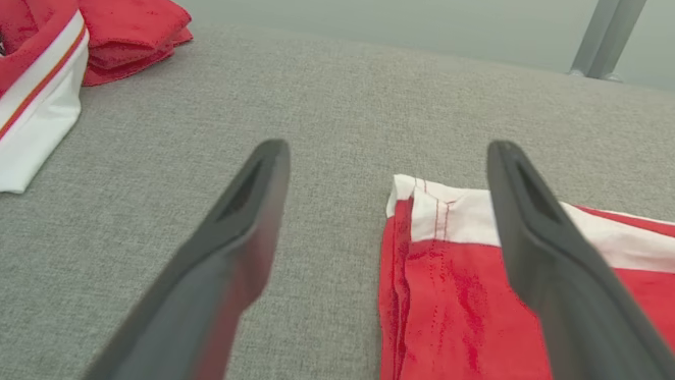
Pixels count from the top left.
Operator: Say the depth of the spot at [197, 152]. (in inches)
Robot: 11.6
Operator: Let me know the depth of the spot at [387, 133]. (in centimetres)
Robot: 32.4
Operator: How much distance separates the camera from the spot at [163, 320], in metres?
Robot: 0.071
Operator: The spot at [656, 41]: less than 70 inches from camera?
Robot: yep
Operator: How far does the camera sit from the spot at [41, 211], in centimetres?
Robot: 25.5
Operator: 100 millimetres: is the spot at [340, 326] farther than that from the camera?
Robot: yep
